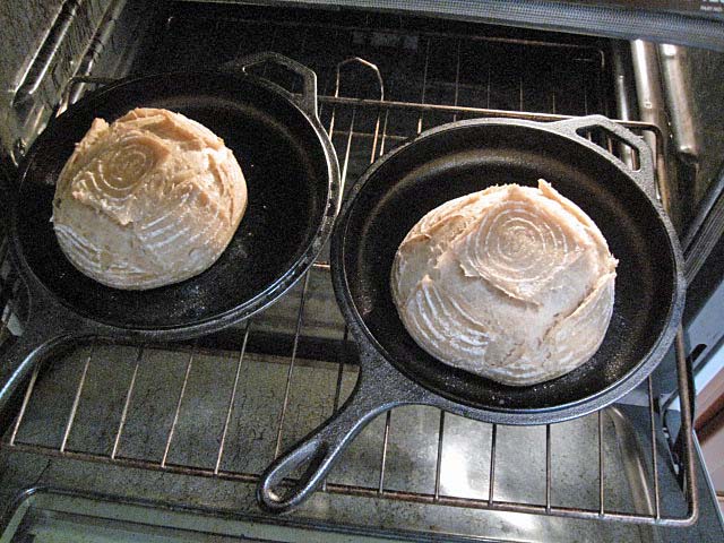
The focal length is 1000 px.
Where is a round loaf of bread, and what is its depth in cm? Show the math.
Location: (507, 284)
Opposite edges: (391, 273), (613, 293)
Size in the image = √((613 − 391)² + (293 − 273)²) = 223 px
Actual size ≈ 16.5 cm
Distance from the camera = focal length × actual size / size in the image = 1000 × 16.5 / 223 = 74.0 cm
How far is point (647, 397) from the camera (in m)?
0.86
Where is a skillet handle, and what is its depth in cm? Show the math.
Location: (332, 438)
Opposite edges: (263, 507), (396, 371)
Size in the image = √((396 − 263)² + (507 − 371)²) = 190 px
Actual size ≈ 13.1 cm
Distance from the camera = focal length × actual size / size in the image = 1000 × 13.1 / 190 = 68.9 cm
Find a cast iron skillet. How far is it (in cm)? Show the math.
Location: (458, 177)
Opposite edges: (258, 489), (652, 170)
Size in the image = √((652 − 258)² + (489 − 170)²) = 507 px
Actual size ≈ 40.1 cm
Distance from the camera = focal length × actual size / size in the image = 1000 × 40.1 / 507 = 79.1 cm
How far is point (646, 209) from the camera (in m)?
0.80
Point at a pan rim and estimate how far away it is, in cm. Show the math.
Location: (498, 411)
Opposite edges: (335, 227), (664, 350)
Size in the image = √((664 − 335)² + (350 − 227)²) = 351 px
Actual size ≈ 25.3 cm
Distance from the camera = focal length × actual size / size in the image = 1000 × 25.3 / 351 = 72.1 cm
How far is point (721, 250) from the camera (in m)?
0.77
